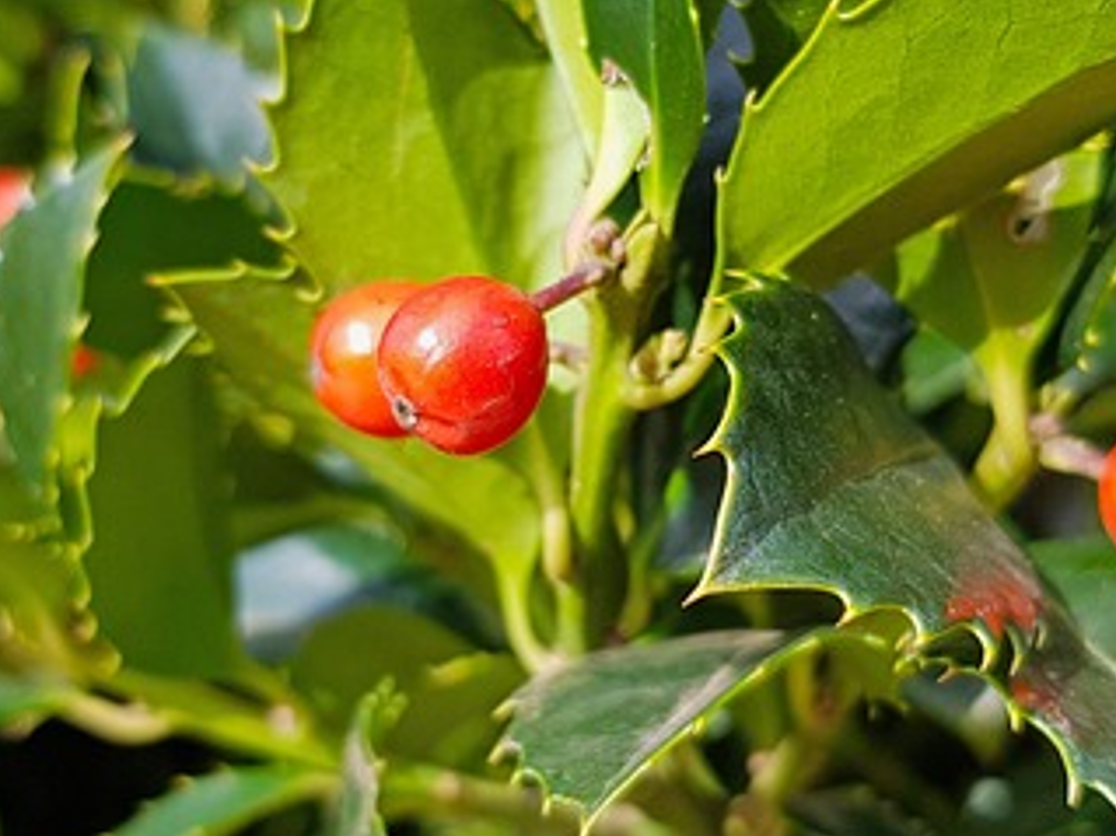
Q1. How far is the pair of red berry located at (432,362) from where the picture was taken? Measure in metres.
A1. Its depth is about 0.167 m.

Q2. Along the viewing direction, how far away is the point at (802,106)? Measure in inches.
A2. 6.6 in, roughly.

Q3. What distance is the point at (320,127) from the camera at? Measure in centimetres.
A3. Its depth is about 18.6 cm.

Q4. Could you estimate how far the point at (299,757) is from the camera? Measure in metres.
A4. Somewhere near 0.213 m.

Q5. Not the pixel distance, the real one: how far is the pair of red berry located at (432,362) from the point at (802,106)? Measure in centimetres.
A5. Close to 2.4 cm.

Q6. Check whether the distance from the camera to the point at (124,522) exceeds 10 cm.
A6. yes

